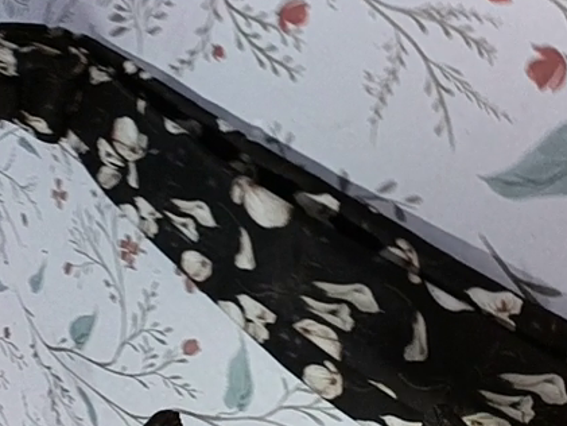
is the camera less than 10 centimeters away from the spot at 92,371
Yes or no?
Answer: No
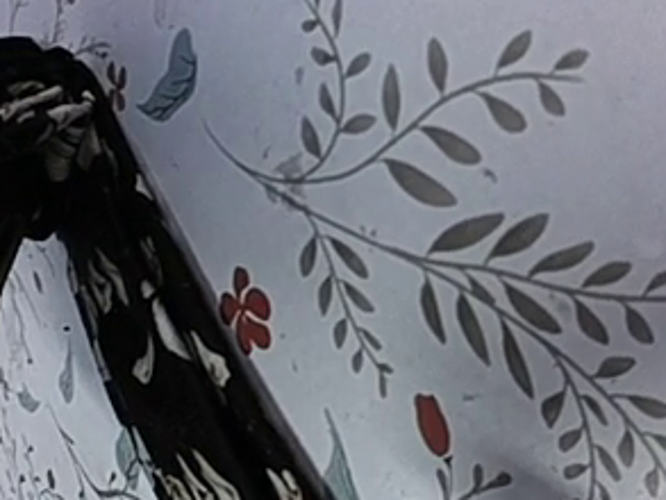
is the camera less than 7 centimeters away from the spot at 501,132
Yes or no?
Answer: No
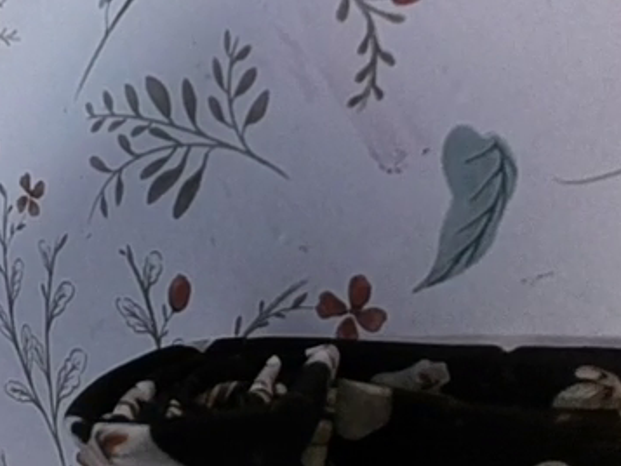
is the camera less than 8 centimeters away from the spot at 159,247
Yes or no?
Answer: No
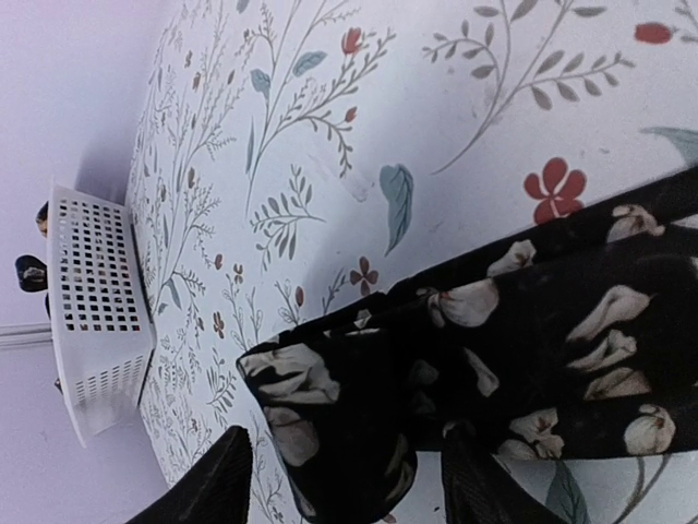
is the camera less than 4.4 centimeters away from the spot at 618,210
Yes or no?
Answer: No
